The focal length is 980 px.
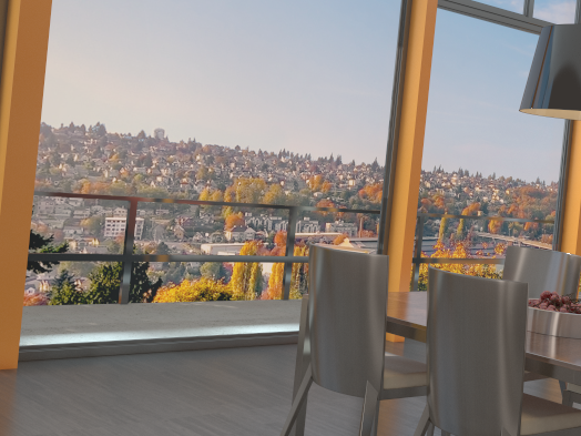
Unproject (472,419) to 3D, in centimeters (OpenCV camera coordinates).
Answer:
(64, 71, 344)

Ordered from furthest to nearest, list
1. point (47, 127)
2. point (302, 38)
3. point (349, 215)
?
point (349, 215) > point (302, 38) > point (47, 127)

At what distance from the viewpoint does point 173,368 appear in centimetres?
596

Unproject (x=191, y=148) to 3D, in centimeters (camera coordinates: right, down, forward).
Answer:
(-64, -45, 642)

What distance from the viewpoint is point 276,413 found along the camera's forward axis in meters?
5.13

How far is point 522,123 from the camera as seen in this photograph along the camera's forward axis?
8.45 meters

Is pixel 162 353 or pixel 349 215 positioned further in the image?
pixel 349 215

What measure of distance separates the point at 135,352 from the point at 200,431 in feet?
5.56

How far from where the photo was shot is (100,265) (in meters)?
6.12

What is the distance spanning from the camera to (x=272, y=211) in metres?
6.87

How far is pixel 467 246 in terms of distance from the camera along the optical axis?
321 inches

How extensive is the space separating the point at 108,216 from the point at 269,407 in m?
1.67

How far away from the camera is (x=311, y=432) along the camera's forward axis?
15.8 feet

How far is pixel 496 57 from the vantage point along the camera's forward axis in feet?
26.7

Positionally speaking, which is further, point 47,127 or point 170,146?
point 170,146

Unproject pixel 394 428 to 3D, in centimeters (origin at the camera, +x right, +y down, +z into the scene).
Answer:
(53, 106, 500)

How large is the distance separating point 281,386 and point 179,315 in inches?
42.4

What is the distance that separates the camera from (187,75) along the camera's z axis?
20.8 feet

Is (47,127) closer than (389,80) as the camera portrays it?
Yes

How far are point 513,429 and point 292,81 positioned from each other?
3.93 m

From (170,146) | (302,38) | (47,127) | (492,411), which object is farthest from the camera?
(302,38)

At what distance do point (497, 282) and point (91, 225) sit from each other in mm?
3323

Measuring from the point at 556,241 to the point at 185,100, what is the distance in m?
4.13
